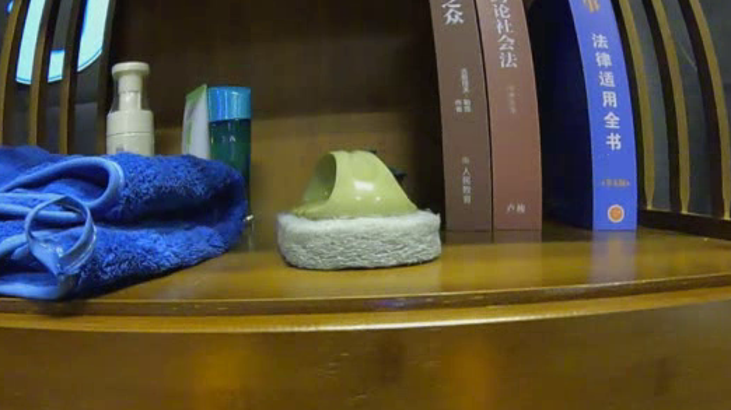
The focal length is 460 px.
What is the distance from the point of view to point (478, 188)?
332mm

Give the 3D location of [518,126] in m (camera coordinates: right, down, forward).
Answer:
(0.115, -0.071, 0.330)

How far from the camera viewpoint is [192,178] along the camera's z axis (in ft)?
0.748

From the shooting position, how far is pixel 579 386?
0.414ft

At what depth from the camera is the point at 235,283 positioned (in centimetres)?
16.3

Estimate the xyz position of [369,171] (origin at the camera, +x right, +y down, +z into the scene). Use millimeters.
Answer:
(2, -19, 217)

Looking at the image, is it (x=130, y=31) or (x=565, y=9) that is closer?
(x=565, y=9)

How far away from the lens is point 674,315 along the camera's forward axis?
127mm

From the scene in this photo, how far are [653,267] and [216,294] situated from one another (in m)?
0.172

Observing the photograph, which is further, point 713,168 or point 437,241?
point 713,168

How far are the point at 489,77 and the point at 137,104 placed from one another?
0.988 ft

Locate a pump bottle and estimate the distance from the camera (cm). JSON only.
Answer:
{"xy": [130, 111], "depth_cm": 36.7}

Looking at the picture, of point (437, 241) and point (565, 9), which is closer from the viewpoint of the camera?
point (437, 241)

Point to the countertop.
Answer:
(510, 276)

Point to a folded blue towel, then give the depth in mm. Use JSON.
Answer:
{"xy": [55, 218], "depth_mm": 151}

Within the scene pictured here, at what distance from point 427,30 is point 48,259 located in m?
0.476

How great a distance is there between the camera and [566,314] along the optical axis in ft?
0.415

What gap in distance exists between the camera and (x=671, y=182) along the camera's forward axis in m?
0.309

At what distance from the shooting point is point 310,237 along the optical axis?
0.626 ft

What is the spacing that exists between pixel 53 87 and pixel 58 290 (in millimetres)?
344
